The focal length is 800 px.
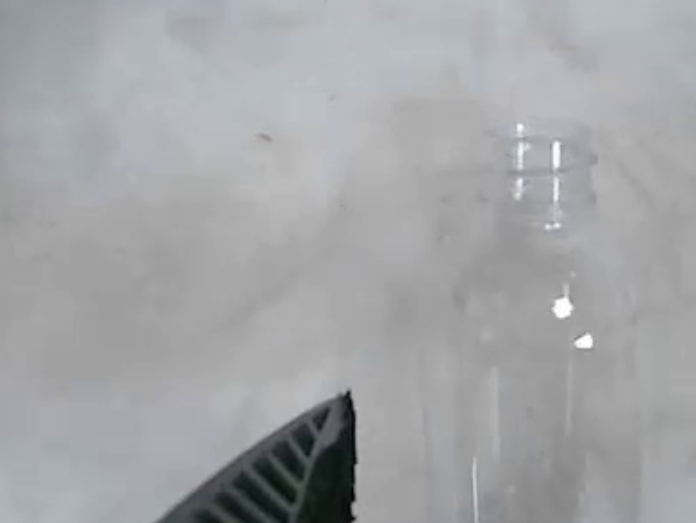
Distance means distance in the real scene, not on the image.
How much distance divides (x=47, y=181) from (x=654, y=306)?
0.131 meters

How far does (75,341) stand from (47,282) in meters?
0.015

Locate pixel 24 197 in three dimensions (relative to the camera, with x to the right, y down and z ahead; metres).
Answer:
(-0.069, -0.014, 0.181)

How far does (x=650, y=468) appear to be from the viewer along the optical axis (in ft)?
0.573

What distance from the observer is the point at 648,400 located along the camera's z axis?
0.171 meters

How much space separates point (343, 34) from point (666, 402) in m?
0.103

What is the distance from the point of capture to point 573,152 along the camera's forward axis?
15.9 cm

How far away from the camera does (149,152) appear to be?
6.82 inches

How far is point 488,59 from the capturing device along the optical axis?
15.8 cm

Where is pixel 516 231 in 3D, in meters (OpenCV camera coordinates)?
(0.035, -0.006, 0.165)

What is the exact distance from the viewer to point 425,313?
0.173m

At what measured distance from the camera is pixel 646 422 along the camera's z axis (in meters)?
0.172

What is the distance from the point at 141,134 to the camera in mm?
173

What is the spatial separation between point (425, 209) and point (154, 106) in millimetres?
59

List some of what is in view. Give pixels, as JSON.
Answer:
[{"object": "clear bottle", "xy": [545, 456]}]
